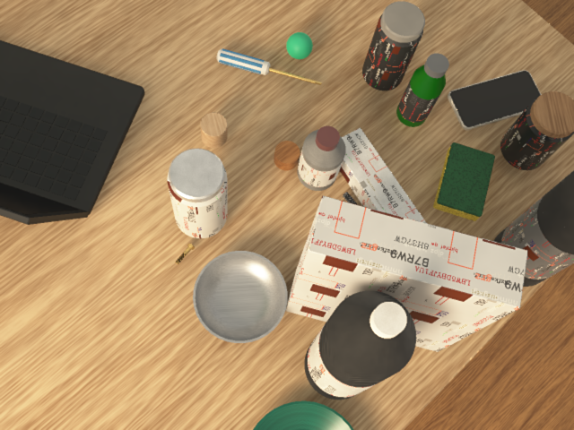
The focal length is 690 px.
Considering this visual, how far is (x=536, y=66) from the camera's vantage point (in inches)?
42.64

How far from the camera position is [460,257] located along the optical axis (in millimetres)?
669

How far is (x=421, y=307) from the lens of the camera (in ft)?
2.430

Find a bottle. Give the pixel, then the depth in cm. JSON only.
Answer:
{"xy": [422, 90], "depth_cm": 93.7}

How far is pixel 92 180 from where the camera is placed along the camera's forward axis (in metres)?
0.947

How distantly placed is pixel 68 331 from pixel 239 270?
0.232 metres

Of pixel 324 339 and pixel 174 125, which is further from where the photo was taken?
pixel 174 125

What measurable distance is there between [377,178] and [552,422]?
93.7 cm

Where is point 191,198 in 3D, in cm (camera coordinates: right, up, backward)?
(-11.2, 1.9, -80.6)

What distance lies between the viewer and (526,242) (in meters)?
0.859

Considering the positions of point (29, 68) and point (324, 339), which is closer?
point (324, 339)

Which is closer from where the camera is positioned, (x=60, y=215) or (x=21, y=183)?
(x=60, y=215)

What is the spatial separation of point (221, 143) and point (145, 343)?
29.7 centimetres

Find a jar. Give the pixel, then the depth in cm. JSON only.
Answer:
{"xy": [539, 131], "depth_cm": 92.0}

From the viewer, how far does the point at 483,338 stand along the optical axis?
92.8 centimetres

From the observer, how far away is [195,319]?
90.6cm

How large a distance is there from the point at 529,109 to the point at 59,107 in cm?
65.4

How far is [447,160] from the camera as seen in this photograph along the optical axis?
99.5 cm

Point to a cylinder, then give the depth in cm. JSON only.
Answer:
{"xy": [213, 130], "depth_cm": 95.9}

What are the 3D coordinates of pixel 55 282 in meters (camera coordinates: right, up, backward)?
(-0.305, -0.089, -0.908)
